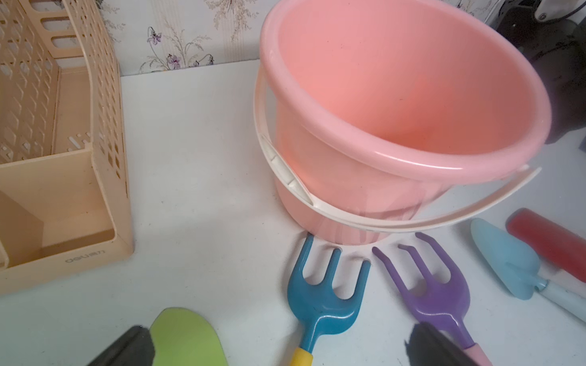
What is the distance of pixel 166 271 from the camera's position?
270mm

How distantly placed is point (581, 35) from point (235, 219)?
0.368 metres

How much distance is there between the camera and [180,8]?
1.341ft

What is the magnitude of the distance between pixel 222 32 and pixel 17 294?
16.70 inches

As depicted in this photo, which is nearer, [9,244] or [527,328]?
[9,244]

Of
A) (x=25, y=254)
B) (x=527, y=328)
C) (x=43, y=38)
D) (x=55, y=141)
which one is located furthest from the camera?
(x=43, y=38)

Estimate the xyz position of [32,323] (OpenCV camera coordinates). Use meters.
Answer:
(-0.233, 0.117, 0.230)

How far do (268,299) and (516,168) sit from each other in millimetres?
224

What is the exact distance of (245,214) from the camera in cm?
31.7

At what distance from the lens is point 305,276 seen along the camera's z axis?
0.948 feet

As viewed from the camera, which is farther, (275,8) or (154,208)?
(154,208)

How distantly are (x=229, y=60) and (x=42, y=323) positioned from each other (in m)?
0.436

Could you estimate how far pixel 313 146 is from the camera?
0.613 feet

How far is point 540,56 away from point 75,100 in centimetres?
56.4

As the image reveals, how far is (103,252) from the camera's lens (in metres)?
0.242

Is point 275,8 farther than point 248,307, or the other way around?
point 248,307

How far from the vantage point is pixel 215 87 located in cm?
42.8

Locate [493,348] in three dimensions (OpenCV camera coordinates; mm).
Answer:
(203, 158, 282)

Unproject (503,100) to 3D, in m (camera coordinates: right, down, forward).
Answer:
(0.168, -0.062, 0.224)

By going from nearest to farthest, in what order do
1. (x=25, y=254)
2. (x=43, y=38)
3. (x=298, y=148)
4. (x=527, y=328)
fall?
(x=298, y=148), (x=25, y=254), (x=527, y=328), (x=43, y=38)

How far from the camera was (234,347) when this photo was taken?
245mm

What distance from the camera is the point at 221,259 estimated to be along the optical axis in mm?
286

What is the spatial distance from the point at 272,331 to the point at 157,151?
250mm
